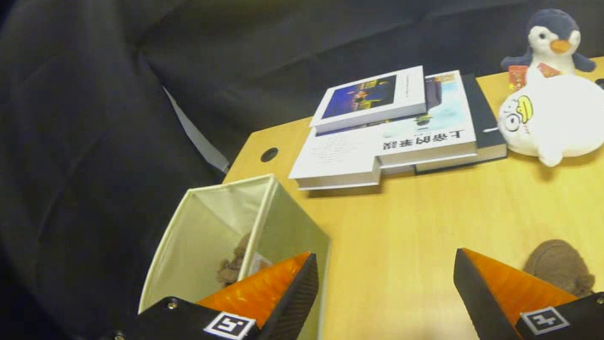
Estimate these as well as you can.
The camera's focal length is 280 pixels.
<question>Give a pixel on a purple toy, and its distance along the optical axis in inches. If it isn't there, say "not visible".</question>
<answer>not visible</answer>
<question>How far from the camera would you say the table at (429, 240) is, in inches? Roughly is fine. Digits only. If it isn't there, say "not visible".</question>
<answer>14</answer>
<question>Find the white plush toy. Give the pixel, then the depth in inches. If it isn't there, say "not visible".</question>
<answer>(556, 121), 10 inches</answer>
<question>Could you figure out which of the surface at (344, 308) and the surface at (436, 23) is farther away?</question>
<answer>surface at (436, 23)</answer>
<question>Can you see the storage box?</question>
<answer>yes</answer>
